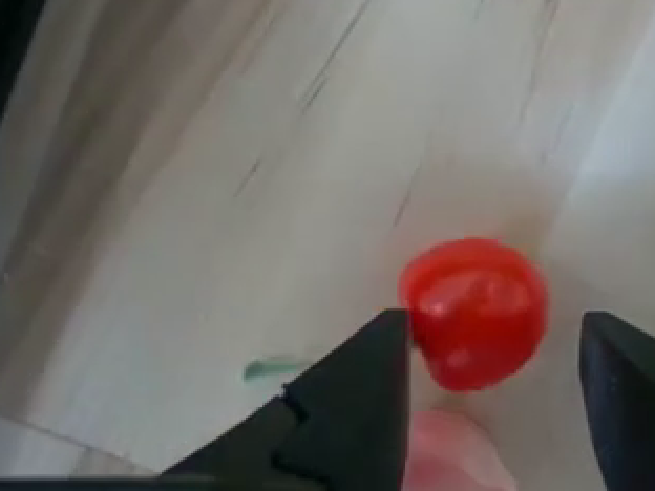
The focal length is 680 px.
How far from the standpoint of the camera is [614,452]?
87 millimetres

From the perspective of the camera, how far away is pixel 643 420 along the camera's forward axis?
0.077 meters

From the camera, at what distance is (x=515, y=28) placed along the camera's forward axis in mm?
112

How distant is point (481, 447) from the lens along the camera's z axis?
115 millimetres

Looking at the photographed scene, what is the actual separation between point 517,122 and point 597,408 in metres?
0.051

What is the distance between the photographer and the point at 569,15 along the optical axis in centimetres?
11.1

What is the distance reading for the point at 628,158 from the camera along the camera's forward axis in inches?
4.53

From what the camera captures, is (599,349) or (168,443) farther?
(168,443)

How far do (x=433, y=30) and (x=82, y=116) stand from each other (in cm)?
6.1

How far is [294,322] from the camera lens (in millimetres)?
128

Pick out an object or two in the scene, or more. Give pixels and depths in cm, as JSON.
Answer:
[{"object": "small red round toy fruit", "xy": [473, 313], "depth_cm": 10.3}]

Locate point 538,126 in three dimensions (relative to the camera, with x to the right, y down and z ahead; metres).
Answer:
(0.037, -0.021, 0.115)

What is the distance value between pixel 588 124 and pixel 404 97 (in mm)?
33

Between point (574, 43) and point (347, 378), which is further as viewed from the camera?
point (574, 43)

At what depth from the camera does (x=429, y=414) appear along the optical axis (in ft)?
0.387

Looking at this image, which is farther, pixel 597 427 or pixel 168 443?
pixel 168 443

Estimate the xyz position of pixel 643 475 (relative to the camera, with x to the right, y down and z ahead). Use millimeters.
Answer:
(38, 28, 77)

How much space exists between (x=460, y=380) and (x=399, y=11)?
0.062m
